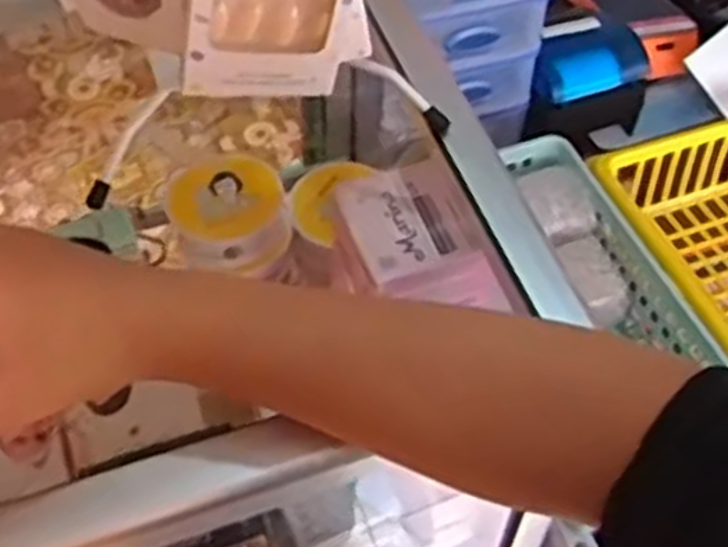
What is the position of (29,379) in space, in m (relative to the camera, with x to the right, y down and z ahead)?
(-0.133, 0.042, 0.399)

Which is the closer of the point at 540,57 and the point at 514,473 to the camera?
the point at 514,473

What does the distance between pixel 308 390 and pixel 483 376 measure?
0.243 ft

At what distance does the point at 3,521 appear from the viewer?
1.404 feet

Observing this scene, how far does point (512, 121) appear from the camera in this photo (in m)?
0.833

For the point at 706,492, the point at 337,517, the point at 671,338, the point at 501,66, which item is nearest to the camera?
the point at 706,492

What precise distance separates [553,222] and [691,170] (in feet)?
0.528

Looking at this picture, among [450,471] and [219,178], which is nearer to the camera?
[450,471]

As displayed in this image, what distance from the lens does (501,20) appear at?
0.748 metres

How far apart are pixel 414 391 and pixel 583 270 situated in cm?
35.5

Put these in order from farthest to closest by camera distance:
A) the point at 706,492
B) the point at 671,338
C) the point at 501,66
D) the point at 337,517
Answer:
the point at 501,66
the point at 671,338
the point at 337,517
the point at 706,492

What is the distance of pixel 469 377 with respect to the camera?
1.333ft

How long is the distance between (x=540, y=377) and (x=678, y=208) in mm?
487

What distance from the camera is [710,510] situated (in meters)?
0.383

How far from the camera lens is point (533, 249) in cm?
50.3

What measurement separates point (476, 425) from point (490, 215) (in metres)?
0.145

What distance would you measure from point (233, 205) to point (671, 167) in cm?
36.9

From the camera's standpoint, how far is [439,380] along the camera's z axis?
1.339ft

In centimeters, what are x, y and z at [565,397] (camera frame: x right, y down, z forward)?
(8.2, 5.0, 40.0)

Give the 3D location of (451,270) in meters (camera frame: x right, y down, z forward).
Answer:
(0.050, -0.002, 0.555)

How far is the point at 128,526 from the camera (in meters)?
0.433

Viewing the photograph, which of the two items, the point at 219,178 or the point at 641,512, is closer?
the point at 641,512

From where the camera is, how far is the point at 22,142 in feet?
6.375
